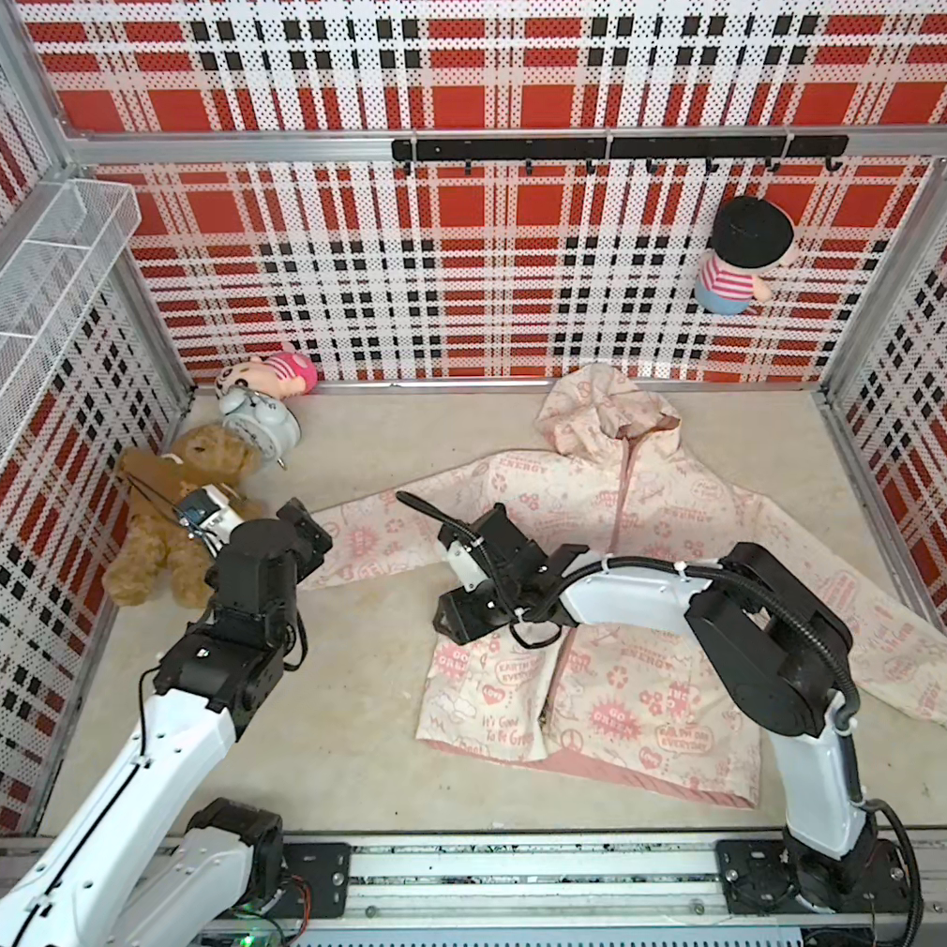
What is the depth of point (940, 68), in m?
0.859
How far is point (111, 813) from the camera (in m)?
0.457
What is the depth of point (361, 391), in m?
1.300
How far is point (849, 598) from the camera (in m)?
0.962
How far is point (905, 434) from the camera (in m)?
1.083
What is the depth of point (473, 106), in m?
0.893
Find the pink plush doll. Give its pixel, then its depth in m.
(281, 374), 1.177 m
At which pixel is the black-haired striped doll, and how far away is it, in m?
(749, 233), 0.942 m
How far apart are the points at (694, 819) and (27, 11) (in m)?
1.223
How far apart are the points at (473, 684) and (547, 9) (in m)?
0.828
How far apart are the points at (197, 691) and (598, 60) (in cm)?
82.8
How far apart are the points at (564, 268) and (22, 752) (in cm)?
100.3
